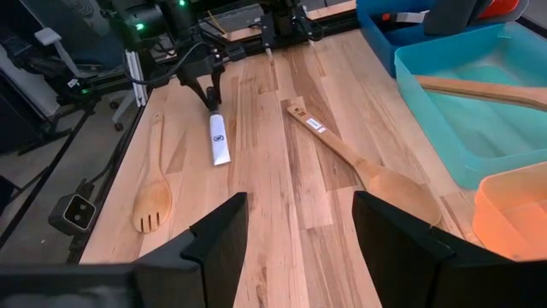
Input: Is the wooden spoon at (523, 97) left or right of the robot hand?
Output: From what I can see, right.
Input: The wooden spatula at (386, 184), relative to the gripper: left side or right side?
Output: Right, that's it.
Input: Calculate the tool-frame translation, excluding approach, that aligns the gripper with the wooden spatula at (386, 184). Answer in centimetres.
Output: It's 12.7 centimetres right and 10.4 centimetres down in the gripper's frame.
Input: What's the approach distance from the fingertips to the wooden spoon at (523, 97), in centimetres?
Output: About 24.0 centimetres along the axis.
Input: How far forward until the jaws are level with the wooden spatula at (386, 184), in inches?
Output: Something like 8.8 inches.
